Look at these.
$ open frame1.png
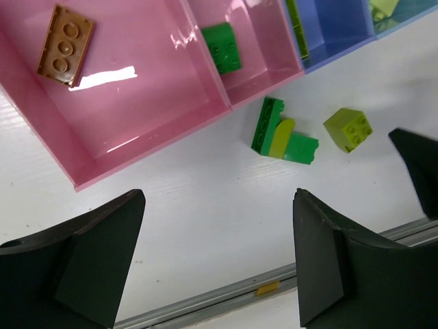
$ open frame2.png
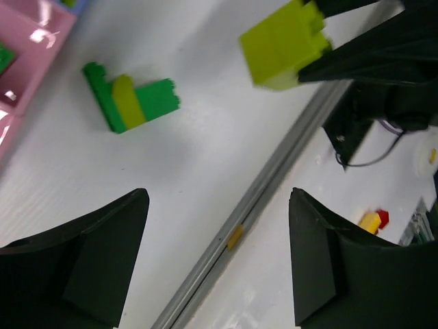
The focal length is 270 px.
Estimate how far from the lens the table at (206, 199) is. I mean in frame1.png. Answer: 336 mm
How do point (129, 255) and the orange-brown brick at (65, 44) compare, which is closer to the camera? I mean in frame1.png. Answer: point (129, 255)
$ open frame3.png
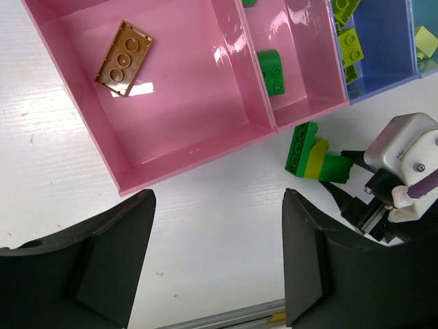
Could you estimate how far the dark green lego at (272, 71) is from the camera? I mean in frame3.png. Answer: 275 mm
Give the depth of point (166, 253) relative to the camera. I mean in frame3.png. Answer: 334 mm
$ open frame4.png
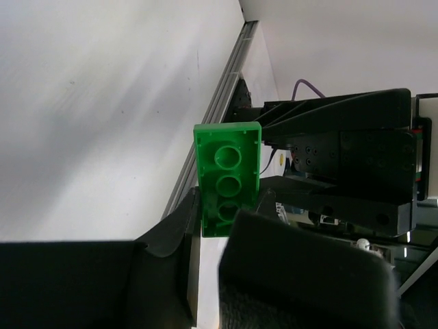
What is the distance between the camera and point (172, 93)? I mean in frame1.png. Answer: 285 mm
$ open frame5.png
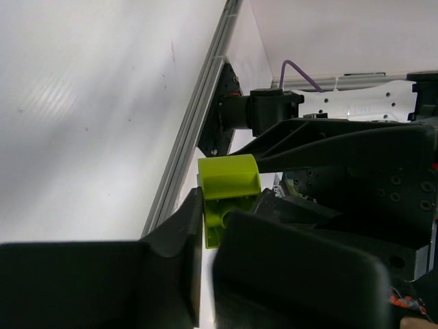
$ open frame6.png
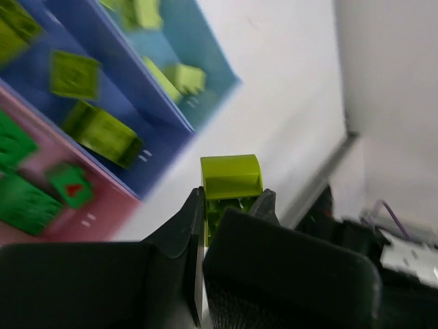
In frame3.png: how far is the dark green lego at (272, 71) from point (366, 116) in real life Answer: 147 mm
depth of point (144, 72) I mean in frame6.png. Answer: 199 mm
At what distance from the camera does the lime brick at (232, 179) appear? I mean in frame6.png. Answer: 143 mm
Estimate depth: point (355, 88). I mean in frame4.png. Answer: 737 mm
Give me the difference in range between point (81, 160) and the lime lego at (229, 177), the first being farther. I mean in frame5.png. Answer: 127 mm
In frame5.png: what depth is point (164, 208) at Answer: 393 mm
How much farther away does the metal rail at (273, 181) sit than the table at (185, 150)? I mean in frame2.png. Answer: 91 mm
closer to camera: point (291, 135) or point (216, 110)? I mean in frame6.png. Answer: point (216, 110)
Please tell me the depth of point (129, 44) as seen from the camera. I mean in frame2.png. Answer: 263 mm
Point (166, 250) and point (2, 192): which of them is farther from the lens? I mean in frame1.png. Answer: point (166, 250)
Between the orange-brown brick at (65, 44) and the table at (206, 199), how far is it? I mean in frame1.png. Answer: 217 mm
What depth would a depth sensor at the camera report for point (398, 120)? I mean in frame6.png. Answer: 611 mm
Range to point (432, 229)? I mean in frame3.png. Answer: 209 mm
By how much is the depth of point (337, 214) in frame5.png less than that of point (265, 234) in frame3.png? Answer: 176 mm
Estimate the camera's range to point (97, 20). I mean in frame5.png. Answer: 272 mm
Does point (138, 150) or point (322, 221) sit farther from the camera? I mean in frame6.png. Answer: point (322, 221)
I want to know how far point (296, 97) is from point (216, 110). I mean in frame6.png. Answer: 269 mm
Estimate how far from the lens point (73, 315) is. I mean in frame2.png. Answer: 84 mm
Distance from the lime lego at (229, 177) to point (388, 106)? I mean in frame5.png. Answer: 401 mm
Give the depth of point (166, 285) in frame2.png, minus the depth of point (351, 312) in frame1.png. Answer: 267 mm
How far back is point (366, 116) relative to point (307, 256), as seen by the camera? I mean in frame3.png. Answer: 240 mm
